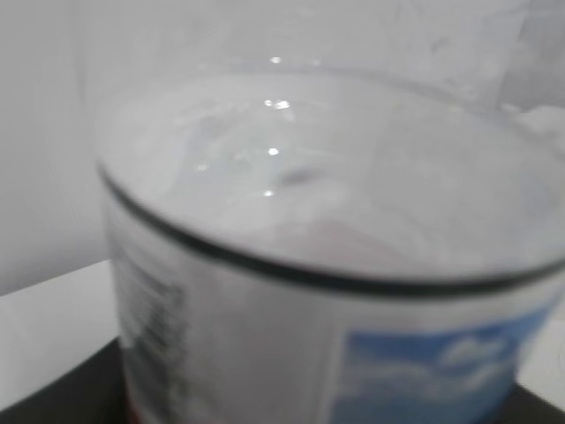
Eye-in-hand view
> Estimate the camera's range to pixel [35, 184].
Close to 268 millimetres.
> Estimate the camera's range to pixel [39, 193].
Close to 272 millimetres.
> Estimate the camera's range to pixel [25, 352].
Close to 214 millimetres.
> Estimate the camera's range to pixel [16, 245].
Close to 269 millimetres.
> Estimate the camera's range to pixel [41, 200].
Close to 274 millimetres.
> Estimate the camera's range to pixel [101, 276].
Close to 270 millimetres.
